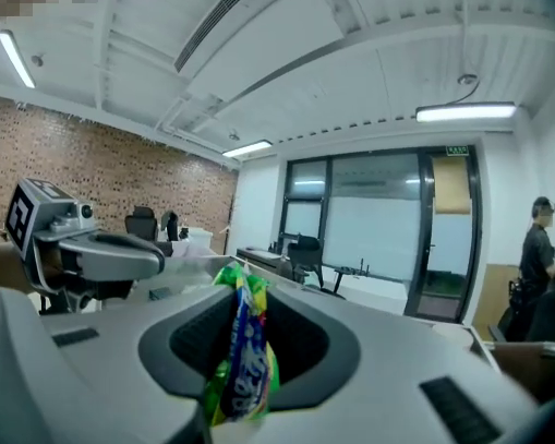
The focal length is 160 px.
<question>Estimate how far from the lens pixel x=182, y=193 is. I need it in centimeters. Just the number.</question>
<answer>326.8</answer>
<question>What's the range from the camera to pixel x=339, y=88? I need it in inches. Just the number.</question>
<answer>64.6</answer>
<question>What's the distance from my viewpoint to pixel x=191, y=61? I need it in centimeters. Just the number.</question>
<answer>101.5</answer>
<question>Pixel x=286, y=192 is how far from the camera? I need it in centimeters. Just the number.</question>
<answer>355.9</answer>
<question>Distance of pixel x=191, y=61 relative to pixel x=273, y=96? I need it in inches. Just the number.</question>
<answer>44.9</answer>
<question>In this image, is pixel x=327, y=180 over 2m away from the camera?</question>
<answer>yes</answer>
